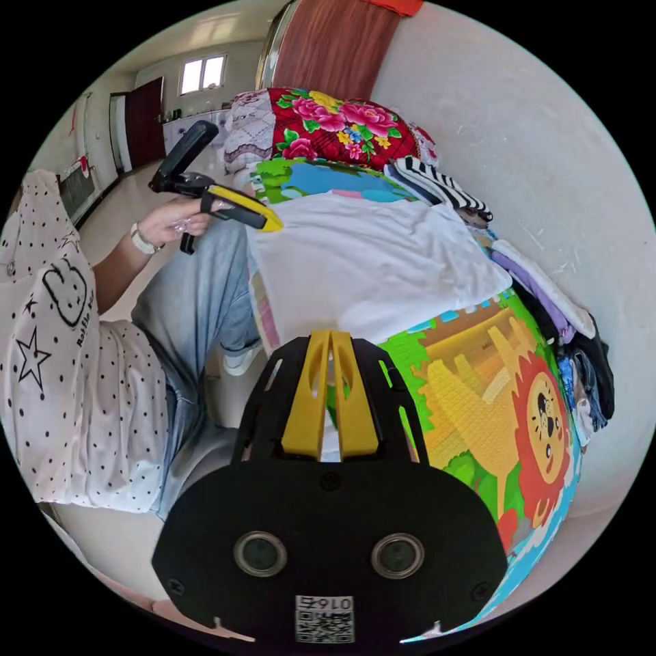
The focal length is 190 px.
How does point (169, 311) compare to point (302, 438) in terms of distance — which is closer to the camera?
point (302, 438)

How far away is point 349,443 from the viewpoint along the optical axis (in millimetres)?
61

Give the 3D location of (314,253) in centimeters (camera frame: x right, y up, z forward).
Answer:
(-2.7, 13.9, 31.6)

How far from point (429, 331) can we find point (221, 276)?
502 mm

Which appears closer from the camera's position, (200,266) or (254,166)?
(200,266)

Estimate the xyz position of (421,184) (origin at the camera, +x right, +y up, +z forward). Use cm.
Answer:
(38.3, 62.2, 60.7)

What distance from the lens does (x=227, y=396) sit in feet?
2.566

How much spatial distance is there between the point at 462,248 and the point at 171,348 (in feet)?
2.701

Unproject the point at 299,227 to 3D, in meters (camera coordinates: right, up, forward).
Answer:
(-0.060, 0.206, 0.340)

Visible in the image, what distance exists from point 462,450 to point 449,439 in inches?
1.26

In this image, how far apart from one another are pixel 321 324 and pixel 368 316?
0.071m

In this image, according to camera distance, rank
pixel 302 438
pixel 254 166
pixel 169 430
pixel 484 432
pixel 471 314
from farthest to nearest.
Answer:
pixel 254 166 > pixel 471 314 > pixel 169 430 > pixel 484 432 > pixel 302 438

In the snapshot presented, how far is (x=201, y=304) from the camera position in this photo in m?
0.432

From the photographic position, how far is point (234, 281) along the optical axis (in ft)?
1.647

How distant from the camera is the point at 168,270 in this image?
14.92 inches

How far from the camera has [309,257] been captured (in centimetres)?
31.0

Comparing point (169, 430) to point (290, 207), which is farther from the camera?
point (290, 207)

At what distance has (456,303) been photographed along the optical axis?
1.045 ft

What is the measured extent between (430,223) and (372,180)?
40.0 cm

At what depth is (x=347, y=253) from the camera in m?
0.326

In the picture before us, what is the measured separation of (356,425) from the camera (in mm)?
66

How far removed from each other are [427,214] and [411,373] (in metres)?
0.501

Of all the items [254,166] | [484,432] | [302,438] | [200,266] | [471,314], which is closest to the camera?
[302,438]
